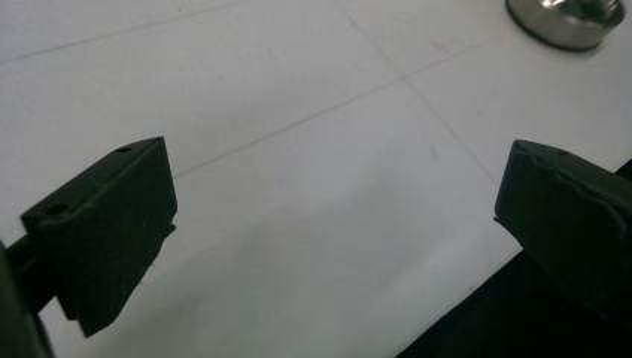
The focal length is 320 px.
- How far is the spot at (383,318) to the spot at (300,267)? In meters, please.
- 0.038 meters
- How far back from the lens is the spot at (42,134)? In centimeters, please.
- 13.8 centimeters from the camera.
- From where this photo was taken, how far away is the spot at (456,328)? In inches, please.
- It's roughly 5.1 inches from the lens.
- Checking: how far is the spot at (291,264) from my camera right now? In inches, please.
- It's about 5.1 inches away.
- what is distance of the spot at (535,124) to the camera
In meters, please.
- Depth: 0.188 meters.
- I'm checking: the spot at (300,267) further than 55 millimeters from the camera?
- yes
